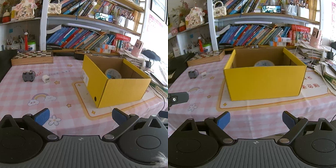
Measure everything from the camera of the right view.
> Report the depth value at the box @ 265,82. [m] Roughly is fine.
About 0.27 metres
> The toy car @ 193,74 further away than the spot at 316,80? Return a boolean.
True
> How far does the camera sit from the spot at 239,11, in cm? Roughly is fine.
About 62 centimetres
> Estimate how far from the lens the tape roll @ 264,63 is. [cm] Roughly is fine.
About 42 centimetres
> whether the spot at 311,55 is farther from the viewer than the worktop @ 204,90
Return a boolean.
True
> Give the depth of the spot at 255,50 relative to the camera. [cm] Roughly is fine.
About 41 centimetres
